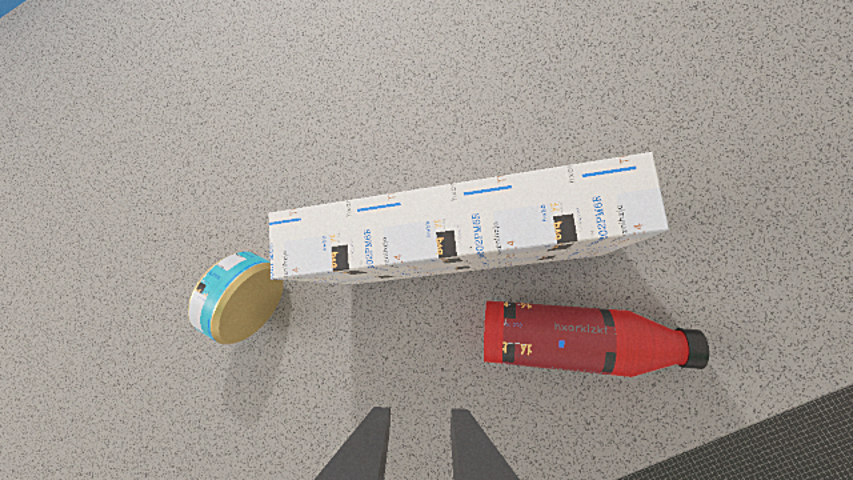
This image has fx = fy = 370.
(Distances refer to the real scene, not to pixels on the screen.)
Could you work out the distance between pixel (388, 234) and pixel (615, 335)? Approx. 0.188 meters.
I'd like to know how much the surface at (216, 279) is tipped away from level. Approx. 24°.
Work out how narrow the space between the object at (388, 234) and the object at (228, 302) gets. Approx. 0.063 meters.
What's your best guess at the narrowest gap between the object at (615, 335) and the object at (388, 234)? Approx. 0.029 meters.
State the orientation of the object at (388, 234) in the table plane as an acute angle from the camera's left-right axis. Approx. 6°.
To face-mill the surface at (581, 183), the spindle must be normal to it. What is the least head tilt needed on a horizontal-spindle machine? Approx. 90°.
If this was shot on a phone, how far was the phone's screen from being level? Approx. 14°.
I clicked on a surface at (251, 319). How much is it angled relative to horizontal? Approx. 90°.
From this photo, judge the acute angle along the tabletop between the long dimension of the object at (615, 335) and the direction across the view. Approx. 4°.
